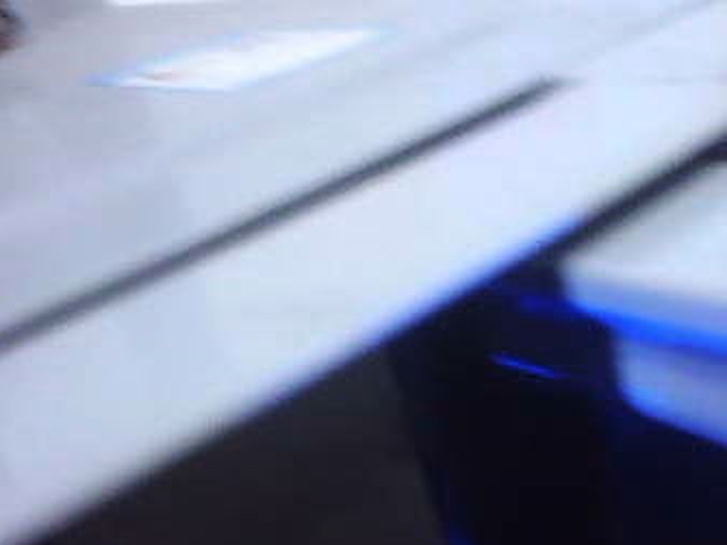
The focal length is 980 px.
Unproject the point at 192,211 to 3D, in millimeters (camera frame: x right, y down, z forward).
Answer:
(-21, -7, 126)

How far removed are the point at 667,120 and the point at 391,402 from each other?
48mm

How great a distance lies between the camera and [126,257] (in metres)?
0.116

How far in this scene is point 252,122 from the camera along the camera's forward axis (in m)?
0.161

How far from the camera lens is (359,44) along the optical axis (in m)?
0.203

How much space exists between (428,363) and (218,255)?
0.085 feet

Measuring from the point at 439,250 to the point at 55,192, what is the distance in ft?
0.244

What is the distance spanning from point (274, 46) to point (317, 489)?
5.38 inches

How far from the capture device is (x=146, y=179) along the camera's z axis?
145mm

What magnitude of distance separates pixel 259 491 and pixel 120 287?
0.026 m

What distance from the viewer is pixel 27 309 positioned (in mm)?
108

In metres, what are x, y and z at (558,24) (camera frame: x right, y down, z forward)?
(0.035, -0.045, 0.178)

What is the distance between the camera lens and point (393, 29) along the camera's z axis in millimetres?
210

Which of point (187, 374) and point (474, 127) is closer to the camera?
point (187, 374)

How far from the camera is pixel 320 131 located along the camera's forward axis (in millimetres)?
147

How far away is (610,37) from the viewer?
160mm

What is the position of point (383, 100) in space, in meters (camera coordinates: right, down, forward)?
(0.003, -0.026, 0.155)

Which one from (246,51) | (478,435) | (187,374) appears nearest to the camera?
(187,374)

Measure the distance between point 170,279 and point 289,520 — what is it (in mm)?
29

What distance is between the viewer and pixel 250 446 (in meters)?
0.099

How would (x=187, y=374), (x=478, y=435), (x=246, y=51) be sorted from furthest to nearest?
(x=246, y=51), (x=478, y=435), (x=187, y=374)

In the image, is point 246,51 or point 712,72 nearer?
point 712,72

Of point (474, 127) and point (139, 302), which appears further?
point (474, 127)
